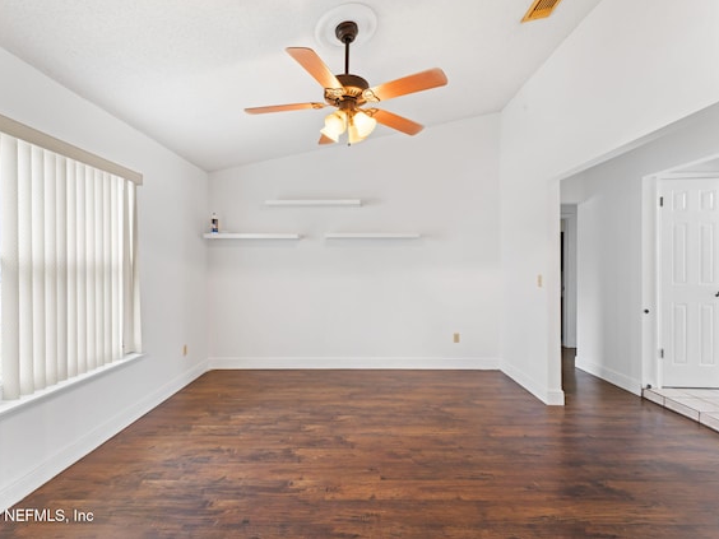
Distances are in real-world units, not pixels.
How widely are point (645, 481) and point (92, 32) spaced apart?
12.8 ft

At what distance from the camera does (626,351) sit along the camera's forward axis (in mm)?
3811

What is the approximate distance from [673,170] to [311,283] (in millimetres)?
3812

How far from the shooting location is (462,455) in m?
2.50

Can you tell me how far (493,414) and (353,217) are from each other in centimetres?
266

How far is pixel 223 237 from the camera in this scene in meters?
4.44

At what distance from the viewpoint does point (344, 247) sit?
15.3ft

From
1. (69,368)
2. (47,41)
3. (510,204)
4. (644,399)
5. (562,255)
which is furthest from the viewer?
(562,255)

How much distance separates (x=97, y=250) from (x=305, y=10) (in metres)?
2.10

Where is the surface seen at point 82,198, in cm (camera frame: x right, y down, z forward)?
(-183, -47, 249)

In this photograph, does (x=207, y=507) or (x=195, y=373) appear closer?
(x=207, y=507)

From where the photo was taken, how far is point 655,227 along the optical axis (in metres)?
3.57

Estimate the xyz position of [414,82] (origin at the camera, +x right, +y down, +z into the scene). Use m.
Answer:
(0.30, -1.02, 2.03)

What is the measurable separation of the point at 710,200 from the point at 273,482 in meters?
4.44

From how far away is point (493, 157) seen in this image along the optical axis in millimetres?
4551

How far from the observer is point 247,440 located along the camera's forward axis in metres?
2.73

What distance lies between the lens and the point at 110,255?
2.80m

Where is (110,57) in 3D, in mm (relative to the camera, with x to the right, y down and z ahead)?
(-1430, -1215, 2159)

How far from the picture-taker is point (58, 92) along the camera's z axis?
2.32 meters

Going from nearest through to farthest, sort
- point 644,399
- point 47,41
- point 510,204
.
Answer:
point 47,41 < point 644,399 < point 510,204

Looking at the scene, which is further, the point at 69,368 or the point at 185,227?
the point at 185,227

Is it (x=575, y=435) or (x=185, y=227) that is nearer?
(x=575, y=435)

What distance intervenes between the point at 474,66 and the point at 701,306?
3081 millimetres
